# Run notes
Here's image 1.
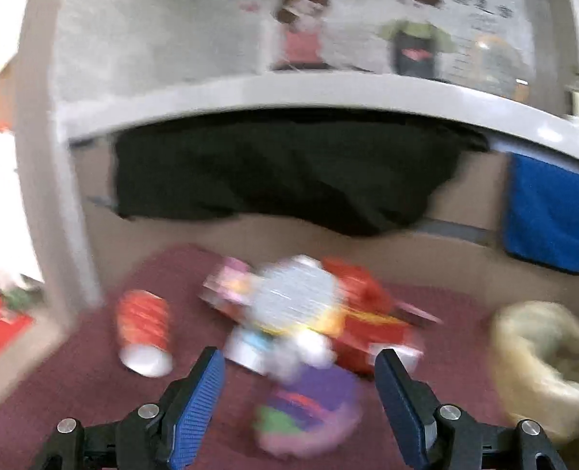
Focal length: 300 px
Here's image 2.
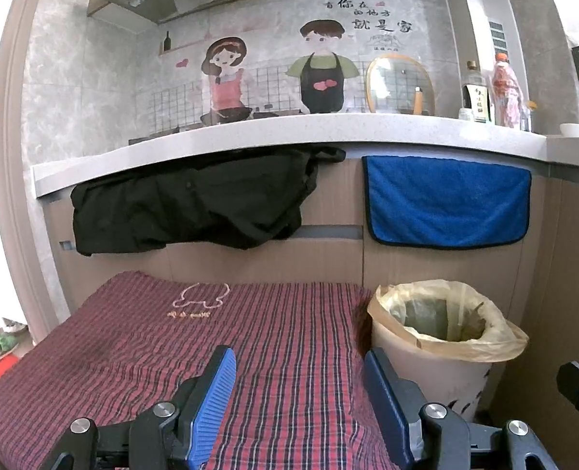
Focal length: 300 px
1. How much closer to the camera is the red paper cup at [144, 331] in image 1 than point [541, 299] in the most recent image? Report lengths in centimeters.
17.4
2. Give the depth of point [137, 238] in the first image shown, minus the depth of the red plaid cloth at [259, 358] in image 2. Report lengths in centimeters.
24.3
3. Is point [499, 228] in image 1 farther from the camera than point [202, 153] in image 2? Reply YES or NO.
NO
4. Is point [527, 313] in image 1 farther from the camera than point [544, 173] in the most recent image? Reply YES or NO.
NO
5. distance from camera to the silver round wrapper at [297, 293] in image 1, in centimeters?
32.8
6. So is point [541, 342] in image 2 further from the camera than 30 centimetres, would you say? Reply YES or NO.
YES
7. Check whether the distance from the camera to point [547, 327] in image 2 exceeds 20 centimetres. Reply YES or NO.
YES
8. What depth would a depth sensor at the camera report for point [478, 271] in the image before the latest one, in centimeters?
42.9
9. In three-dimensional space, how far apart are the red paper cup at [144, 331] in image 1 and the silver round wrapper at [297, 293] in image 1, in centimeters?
18.2
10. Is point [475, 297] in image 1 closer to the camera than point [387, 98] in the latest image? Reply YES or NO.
YES
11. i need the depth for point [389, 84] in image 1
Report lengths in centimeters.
36.2
